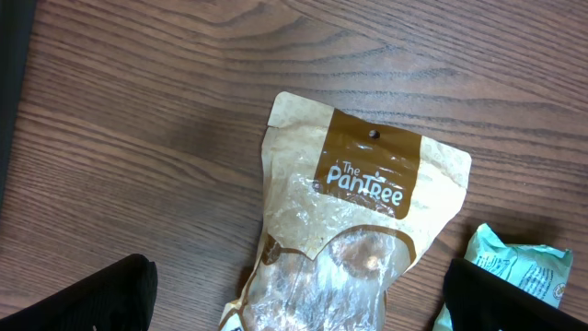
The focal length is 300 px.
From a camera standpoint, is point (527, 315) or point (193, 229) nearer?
point (527, 315)

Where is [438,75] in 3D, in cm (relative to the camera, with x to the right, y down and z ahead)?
(10.7, -6.7, 21.9)

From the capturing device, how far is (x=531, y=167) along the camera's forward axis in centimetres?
23.1

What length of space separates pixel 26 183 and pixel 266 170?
19.7 cm

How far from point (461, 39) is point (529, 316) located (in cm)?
20.9

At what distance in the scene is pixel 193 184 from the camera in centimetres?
23.7

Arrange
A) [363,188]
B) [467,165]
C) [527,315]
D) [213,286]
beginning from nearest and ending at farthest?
[527,315], [363,188], [467,165], [213,286]

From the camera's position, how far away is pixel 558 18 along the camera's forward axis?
211 millimetres

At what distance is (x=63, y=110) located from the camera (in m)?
0.227

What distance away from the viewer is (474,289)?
0.080m

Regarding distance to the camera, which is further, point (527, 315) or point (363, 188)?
point (363, 188)

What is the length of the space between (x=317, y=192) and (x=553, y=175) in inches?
7.48

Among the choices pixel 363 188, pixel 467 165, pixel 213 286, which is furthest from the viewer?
pixel 213 286

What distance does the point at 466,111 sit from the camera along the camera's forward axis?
223mm

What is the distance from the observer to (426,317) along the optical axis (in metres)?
0.257

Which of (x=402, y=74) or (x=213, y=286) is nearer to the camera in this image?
(x=402, y=74)

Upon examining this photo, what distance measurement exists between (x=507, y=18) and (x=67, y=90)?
12.90 inches

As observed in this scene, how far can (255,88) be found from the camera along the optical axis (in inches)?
8.76

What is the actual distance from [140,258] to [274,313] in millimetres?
160

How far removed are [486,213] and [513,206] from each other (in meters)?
0.022

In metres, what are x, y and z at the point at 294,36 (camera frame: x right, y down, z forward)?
(0.001, -0.093, 0.215)

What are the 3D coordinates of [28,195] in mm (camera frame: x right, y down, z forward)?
(-215, 24, 240)

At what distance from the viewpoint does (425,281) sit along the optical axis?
9.84 inches
